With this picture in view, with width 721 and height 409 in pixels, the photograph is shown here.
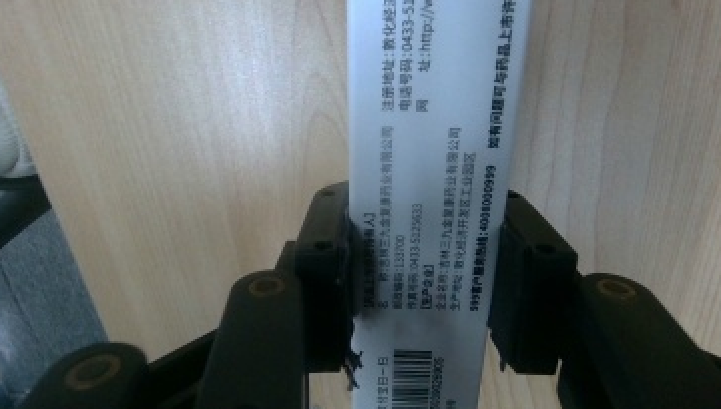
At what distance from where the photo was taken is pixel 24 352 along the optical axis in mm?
1098

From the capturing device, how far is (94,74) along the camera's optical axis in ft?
0.559

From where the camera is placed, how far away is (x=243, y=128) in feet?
0.577

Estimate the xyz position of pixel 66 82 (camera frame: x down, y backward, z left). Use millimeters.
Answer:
(-48, -172, 116)

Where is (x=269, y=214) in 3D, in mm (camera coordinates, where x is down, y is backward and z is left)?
(4, -192, 40)

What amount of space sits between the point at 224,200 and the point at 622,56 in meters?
0.168

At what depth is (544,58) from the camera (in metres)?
0.157

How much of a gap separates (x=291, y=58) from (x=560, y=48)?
0.326 ft

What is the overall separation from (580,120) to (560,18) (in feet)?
0.129

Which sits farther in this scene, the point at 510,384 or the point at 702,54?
the point at 510,384

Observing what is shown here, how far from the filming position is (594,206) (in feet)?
0.594

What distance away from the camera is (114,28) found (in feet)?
0.534

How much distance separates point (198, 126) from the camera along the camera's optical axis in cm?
17.7

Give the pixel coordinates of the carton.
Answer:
[439, 160]

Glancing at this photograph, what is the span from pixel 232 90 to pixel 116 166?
6.3 cm

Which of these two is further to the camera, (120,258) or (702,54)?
(120,258)

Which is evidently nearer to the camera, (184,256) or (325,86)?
(325,86)

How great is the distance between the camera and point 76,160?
18.7 cm
